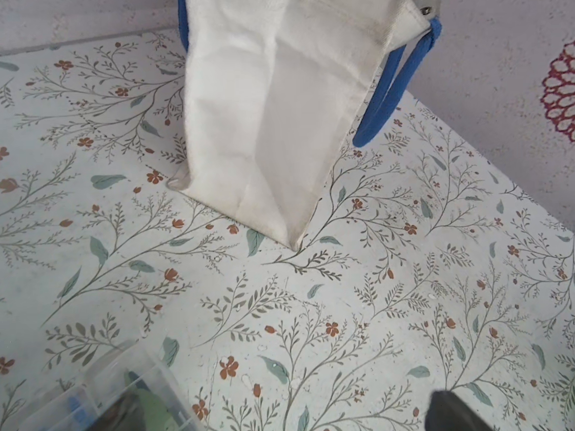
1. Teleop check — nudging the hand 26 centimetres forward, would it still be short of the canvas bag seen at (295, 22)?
No.
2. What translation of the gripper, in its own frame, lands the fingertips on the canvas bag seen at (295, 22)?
Left 0.1 centimetres / up 9.1 centimetres / forward 19.2 centimetres.
